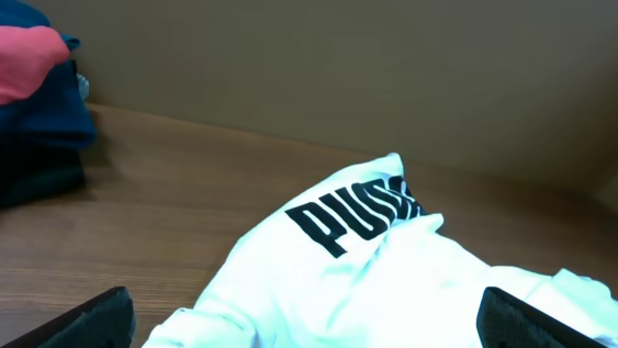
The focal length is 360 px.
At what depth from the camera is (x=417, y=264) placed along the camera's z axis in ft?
1.336

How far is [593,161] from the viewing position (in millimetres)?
829

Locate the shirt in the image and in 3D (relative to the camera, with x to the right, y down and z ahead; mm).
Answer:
[397,288], at (93, 119, 370)

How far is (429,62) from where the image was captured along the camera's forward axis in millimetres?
608

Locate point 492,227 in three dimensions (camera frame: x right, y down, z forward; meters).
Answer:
(0.298, 0.088, 0.576)

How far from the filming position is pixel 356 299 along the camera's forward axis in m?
0.342

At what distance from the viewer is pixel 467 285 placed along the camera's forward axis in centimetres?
39.5

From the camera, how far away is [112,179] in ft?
1.316

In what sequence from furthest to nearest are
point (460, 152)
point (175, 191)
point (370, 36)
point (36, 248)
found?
point (460, 152)
point (370, 36)
point (175, 191)
point (36, 248)

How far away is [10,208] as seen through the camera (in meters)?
0.323

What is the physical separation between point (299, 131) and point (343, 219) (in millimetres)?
259

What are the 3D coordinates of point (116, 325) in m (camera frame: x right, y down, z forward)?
(-0.047, 0.037, 0.086)

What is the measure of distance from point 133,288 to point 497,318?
11.18 inches

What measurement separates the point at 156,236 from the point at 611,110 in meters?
0.905

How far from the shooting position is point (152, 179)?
0.423m

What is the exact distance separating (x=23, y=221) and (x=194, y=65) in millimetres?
316

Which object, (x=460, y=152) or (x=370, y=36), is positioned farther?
(x=460, y=152)
